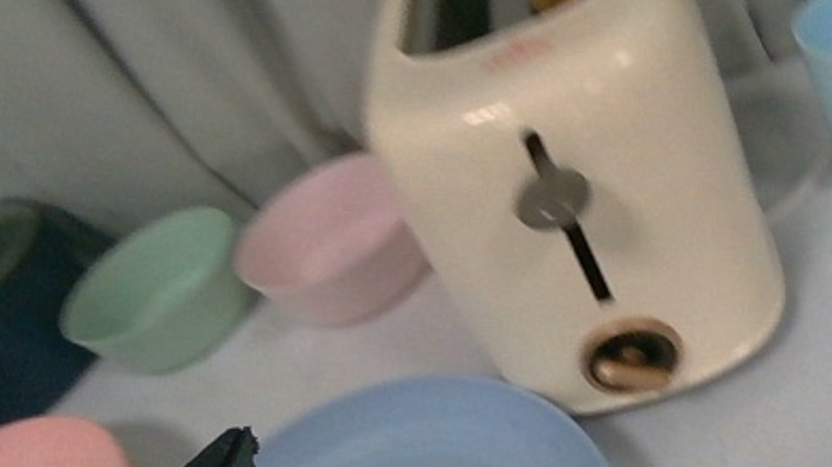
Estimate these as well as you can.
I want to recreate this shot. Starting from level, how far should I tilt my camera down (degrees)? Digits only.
33

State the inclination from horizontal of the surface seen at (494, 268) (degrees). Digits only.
86

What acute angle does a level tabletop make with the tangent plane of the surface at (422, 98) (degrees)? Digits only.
12

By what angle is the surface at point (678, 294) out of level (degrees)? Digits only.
86

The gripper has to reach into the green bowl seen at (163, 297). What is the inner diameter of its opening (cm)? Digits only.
10.9

